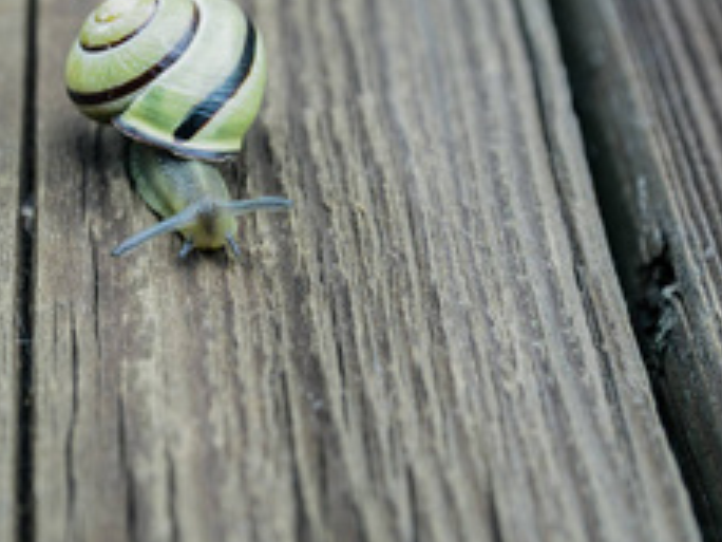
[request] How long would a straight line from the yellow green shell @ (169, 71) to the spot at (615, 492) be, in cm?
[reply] 6.6 cm.
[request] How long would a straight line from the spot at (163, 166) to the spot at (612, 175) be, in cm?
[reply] 5.0 cm.
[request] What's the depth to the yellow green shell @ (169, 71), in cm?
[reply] 17.5 cm.
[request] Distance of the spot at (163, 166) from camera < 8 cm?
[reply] No.
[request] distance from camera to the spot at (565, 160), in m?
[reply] 0.174 m.
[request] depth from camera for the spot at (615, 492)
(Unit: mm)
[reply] 149 mm.
